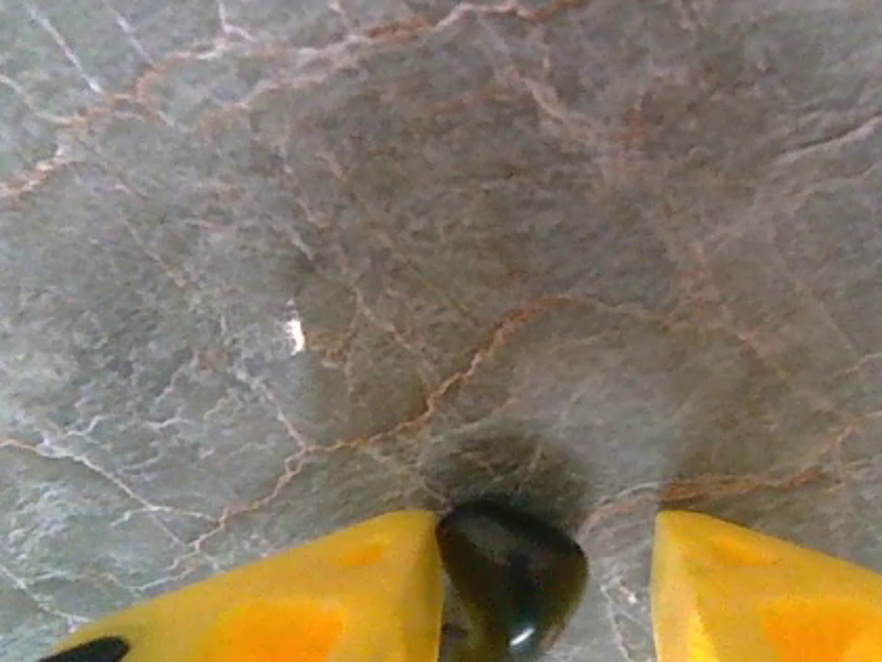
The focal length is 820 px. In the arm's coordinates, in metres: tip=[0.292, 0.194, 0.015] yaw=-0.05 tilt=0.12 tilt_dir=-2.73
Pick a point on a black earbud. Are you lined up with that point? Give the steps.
Black earbud: at (515, 570)
Spot straight below the gripper: (547, 548)
Error right in the picture ≈ -0.003 m
Error up in the picture ≈ 0.003 m
Picture right, in the arm's axes = (cos(yaw), sin(yaw)) = (cos(-0.05), sin(-0.05)) = (0.999, -0.050)
Picture up, in the arm's axes = (-sin(yaw), cos(yaw)) = (0.050, 0.999)
Move = error right · picture right + error up · picture up = -0.003 · (0.999, -0.050) + 0.003 · (0.050, 0.999) = (-0.003, 0.003) m
New position = tip + move = (0.292, 0.194) + (-0.003, 0.003) = (0.289, 0.197) m
Length of the move = √((-0.003)² + 0.003²) = 0.004 m
Lined up (within 0.02 m)? 0.004 < 0.02, so yes
